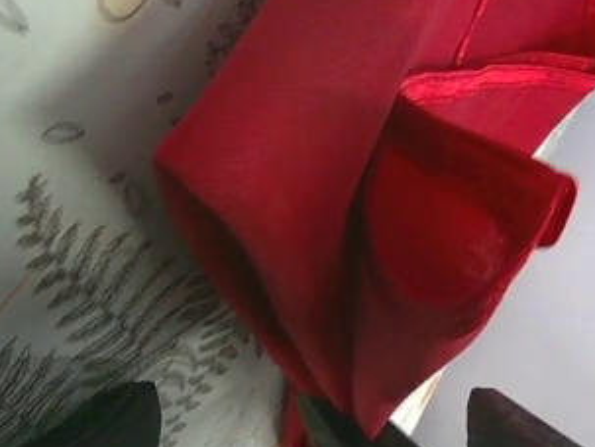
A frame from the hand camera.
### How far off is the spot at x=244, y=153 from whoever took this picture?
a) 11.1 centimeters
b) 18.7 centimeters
a)

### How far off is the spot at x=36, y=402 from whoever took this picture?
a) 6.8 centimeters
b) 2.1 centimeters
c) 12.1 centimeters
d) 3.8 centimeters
c)

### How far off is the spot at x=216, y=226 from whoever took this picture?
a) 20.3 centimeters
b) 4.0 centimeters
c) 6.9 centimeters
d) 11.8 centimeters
d)

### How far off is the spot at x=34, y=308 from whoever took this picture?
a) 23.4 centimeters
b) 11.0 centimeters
b)

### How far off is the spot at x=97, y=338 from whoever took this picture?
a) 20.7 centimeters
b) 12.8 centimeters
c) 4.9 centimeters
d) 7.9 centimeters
b)

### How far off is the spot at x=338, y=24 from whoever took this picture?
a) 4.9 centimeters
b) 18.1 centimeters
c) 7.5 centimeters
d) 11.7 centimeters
d)

